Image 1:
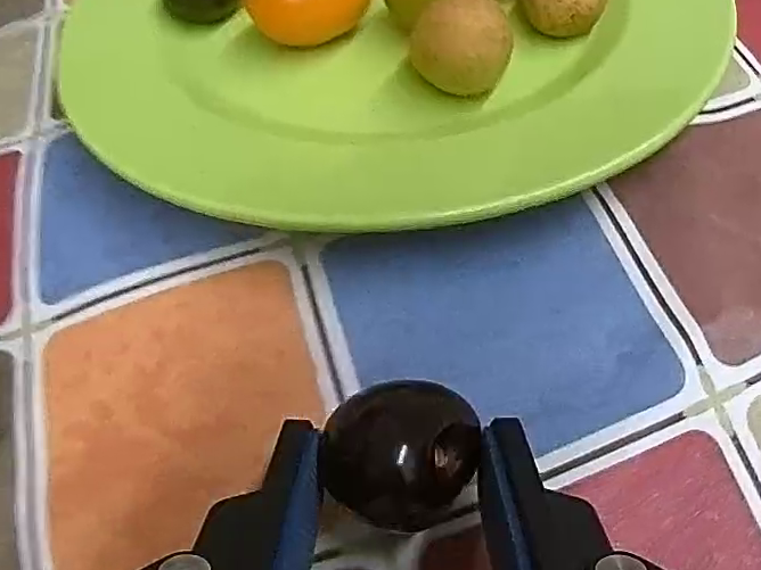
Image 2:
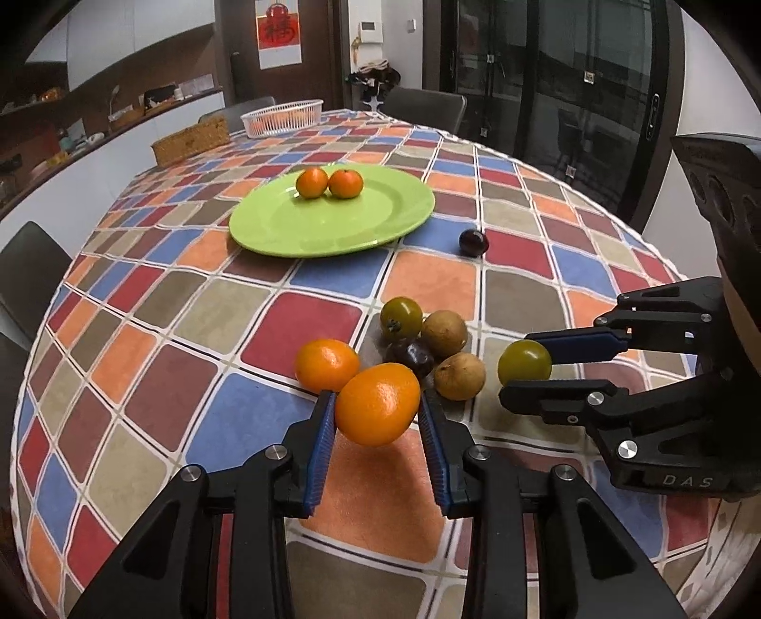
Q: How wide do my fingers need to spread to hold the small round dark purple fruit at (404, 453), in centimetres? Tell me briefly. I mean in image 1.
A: 2.6 centimetres
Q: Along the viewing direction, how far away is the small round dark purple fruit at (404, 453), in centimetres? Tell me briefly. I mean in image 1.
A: Close to 11.2 centimetres.
